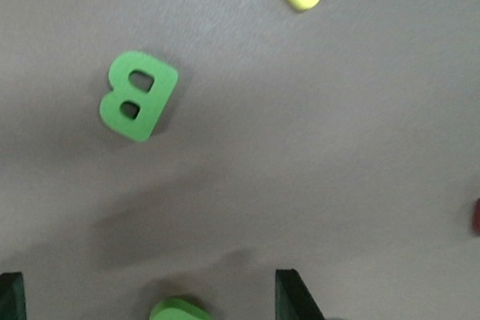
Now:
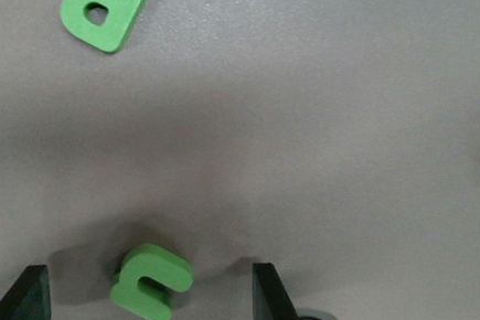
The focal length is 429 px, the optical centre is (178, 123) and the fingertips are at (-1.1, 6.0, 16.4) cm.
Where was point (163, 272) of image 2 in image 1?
out of view
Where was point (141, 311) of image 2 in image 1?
out of view
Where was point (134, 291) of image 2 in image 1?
out of view
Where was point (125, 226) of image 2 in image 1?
[153, 283]
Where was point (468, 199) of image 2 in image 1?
[447, 256]
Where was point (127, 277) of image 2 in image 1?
out of view
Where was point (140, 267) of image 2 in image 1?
[167, 319]
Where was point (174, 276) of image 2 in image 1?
out of view
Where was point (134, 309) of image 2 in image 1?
out of view
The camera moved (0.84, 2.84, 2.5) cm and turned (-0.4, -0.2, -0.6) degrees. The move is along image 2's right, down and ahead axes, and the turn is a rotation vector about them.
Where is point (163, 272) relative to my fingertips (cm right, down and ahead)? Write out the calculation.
Match in image 1: out of view, so can't triangulate
Depth ≈ 14.7 cm
Right of the camera = (x - centre x) · depth / focal length = (163 - 178) · 14.7 / 429 = -0.5 cm
Down from the camera = (y - centre y) · depth / focal length = (272 - 123) · 14.7 / 429 = 5.1 cm
Offset = (right, down, depth) - fingertips = (-0.5, 5.1, 14.7) - (-1.1, 6.0, 16.4) = (0.6, -0.9, -1.7) cm
Would closing now pinch that exact spot? yes
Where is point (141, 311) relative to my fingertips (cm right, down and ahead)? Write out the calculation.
Match in image 1: out of view, so can't triangulate
Depth ≈ 14.9 cm
Right of the camera = (x - centre x) · depth / focal length = (141 - 178) · 14.9 / 429 = -1.3 cm
Down from the camera = (y - centre y) · depth / focal length = (311 - 123) · 14.9 / 429 = 6.5 cm
Offset = (right, down, depth) - fingertips = (-1.3, 6.5, 14.9) - (-1.1, 6.0, 16.4) = (-0.2, 0.5, -1.5) cm
Would closing now pinch that exact spot? yes
